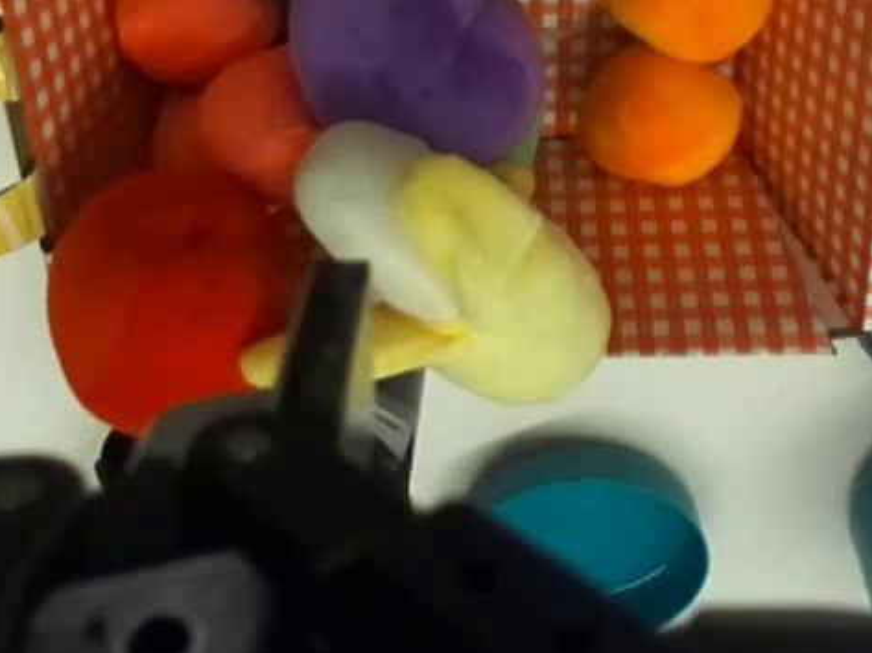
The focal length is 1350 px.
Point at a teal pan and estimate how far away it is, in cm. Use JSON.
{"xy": [601, 528], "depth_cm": 62.0}
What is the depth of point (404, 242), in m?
0.35
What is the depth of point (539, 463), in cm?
59.1
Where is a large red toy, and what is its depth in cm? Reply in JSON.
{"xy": [163, 290], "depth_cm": 37.8}
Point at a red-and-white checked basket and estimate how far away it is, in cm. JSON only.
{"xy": [839, 0], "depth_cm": 41.6}
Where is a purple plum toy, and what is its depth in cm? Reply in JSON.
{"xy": [415, 41], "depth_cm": 37.2}
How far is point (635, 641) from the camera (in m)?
0.09
